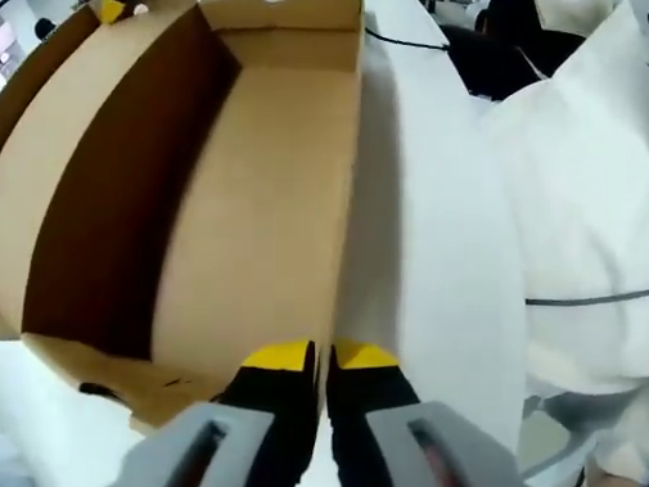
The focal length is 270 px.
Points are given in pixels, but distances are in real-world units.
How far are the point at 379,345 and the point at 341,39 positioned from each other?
0.245 metres

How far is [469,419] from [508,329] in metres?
0.065

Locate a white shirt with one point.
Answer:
(604, 167)

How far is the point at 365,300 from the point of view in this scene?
0.162 meters

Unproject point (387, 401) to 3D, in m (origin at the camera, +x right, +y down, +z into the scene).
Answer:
(0.018, 0.045, 0.066)

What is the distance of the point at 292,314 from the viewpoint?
157 millimetres

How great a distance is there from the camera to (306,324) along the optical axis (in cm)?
15.6

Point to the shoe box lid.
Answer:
(231,167)

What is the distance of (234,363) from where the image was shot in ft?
0.485

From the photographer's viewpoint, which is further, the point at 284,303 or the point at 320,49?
the point at 320,49

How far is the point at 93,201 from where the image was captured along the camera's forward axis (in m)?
0.114

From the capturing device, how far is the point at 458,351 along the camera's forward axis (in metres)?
0.146

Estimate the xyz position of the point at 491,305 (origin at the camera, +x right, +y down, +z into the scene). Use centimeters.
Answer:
(11.2, 4.3, 15.4)

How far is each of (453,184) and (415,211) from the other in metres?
0.040

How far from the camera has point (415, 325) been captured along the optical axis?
0.155 m

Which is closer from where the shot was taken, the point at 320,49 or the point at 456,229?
the point at 456,229

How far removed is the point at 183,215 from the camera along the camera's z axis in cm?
17.3

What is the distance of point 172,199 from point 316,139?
0.118 m

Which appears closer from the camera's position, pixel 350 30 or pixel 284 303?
pixel 284 303
